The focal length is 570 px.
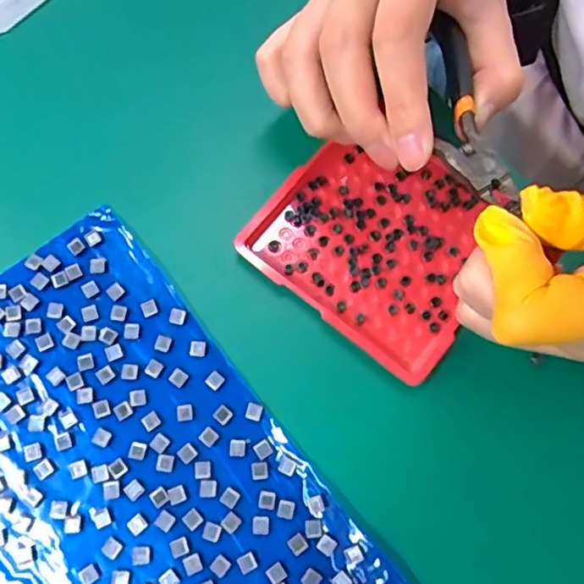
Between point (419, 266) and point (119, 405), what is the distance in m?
0.14

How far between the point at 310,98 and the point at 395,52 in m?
0.04

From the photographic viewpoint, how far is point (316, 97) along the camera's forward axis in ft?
0.72

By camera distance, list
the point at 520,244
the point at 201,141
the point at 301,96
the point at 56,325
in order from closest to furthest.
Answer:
the point at 520,244
the point at 301,96
the point at 56,325
the point at 201,141

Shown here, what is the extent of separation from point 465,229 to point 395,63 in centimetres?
9.5

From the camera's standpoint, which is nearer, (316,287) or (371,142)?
(371,142)

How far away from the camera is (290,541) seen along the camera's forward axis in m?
0.22

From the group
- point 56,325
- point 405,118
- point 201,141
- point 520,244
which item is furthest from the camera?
point 201,141

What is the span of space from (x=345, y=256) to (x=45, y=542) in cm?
16.9

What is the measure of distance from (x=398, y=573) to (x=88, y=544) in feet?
0.40

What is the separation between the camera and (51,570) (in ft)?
0.72

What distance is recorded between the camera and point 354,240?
0.849 ft

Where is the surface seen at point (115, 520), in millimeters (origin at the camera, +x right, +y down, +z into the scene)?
(-69, 90, 224)

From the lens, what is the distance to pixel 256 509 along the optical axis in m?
0.23

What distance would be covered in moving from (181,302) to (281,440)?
7.2 centimetres

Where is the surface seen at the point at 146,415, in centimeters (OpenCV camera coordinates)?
(-6.0, 5.1, 23.5)

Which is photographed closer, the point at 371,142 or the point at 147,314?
the point at 371,142

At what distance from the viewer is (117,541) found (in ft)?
0.73

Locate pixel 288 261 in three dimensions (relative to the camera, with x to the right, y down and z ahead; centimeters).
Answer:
(-0.2, -1.3, 25.6)

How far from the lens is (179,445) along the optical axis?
0.23 m

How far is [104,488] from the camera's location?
0.742ft

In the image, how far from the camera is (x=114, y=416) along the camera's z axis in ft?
0.77

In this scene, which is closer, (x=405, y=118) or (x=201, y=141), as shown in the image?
(x=405, y=118)
